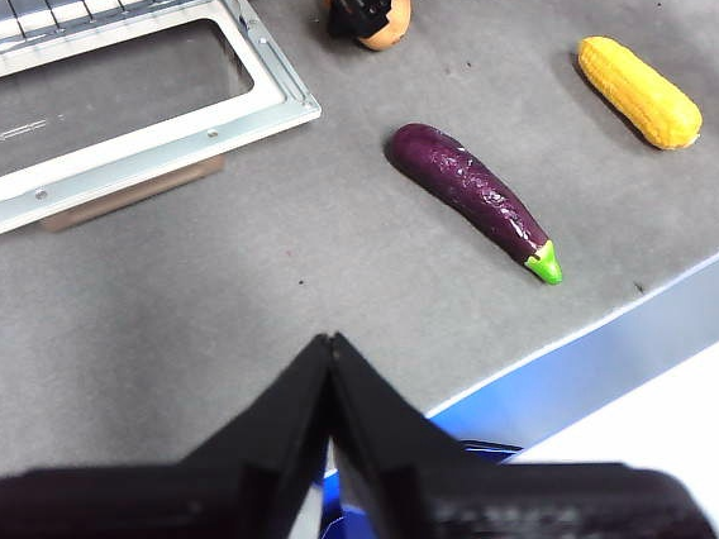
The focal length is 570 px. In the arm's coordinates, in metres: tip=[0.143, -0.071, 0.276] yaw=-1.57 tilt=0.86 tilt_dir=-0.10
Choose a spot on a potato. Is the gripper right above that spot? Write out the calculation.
Potato: at (393, 32)
Going straight down, the gripper lands at: (285, 488)
Gap right in the image ≈ 0.083 m
Gap up in the image ≈ 0.364 m
Image right, in the arm's axes = (cos(yaw), sin(yaw)) = (cos(-1.57), sin(-1.57)) = (0.001, -1.000)
Image up, in the arm's axes = (-sin(yaw), cos(yaw)) = (1.000, 0.001)
Move = gap right * image right + gap up * image up = 0.083 * (0.001, -1.000) + 0.364 * (1.000, 0.001) = (0.364, -0.083) m
New position = tip + move = (0.143, -0.071) + (0.364, -0.083) = (0.507, -0.154) m
Distance to move = sqrt(0.364^2 + (-0.083)^2) = 0.373 m
Lined up (within 0.02 m)? 0.373 >= 0.02, so no
